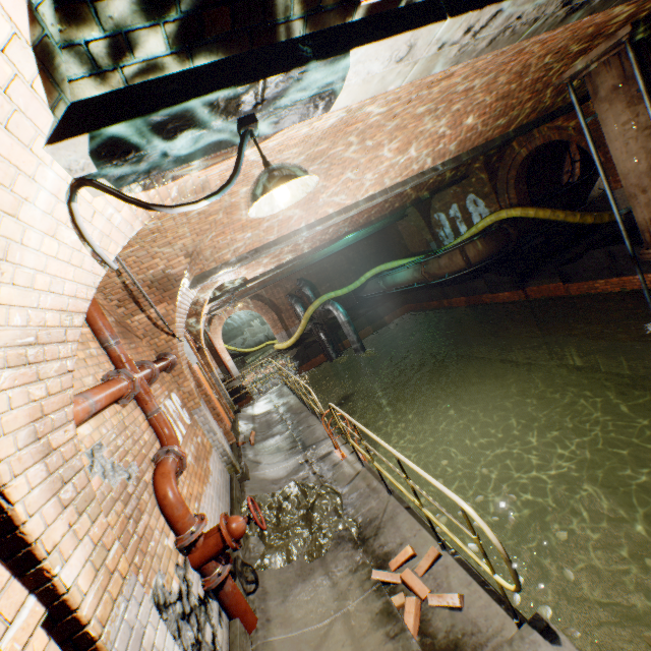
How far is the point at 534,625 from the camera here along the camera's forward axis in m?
2.41

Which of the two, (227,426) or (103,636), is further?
(227,426)

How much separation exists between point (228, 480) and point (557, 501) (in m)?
9.05

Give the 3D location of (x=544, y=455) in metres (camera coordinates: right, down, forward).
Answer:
(7.39, 4.37, 10.98)

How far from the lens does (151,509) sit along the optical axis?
295 cm

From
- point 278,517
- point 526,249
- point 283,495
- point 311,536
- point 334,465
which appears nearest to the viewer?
point 311,536

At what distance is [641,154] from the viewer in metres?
6.60

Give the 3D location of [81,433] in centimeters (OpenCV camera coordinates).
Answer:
(-192, 85, 256)

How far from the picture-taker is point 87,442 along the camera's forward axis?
257cm

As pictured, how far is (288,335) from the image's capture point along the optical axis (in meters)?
21.8

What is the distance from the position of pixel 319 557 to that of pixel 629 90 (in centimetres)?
988

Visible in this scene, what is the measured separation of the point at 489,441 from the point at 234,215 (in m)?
12.8

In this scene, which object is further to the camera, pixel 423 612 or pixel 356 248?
pixel 356 248

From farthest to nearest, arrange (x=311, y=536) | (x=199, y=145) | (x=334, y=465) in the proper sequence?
(x=334, y=465)
(x=311, y=536)
(x=199, y=145)

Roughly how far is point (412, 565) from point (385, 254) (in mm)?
21906

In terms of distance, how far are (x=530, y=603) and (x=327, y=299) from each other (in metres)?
14.8

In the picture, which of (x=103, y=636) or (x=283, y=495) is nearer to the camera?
(x=103, y=636)

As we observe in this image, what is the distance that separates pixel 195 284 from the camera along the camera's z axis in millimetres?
6250

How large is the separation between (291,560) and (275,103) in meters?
4.90

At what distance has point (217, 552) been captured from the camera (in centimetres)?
317

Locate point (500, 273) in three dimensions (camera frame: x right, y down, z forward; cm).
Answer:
(745, -222, 1382)

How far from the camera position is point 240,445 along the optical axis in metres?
8.39

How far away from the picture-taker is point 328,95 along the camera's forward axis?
2115mm
